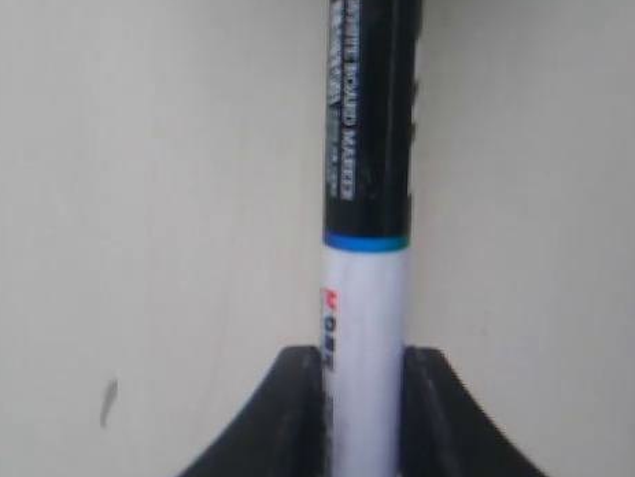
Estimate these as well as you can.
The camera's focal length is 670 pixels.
Give me the range from the camera to pixel [81, 185]. Give it in inches. Number only. Answer: 5.7
How much extra distance from the camera does pixel [11, 128] have compared with pixel [397, 207] (inches)? Number only. Answer: 1.5
depth from camera for pixel [129, 389]
Give it in inches. Number only. Answer: 6.4
Give me the range from the camera to pixel [26, 217]. Give it in inches. Number only. Answer: 5.9
Need depth of pixel [188, 443] from the camera. Give it in inches. Number only. Answer: 6.5
What's the depth of pixel [152, 69] in this frame (inches)? Number only. Answer: 5.3
How far is pixel [81, 185] from pixel [188, 443] (inches)? Number only. Answer: 2.6
distance from pixel [152, 69] to pixel [11, 128] (inches)? Number only. Answer: 1.3
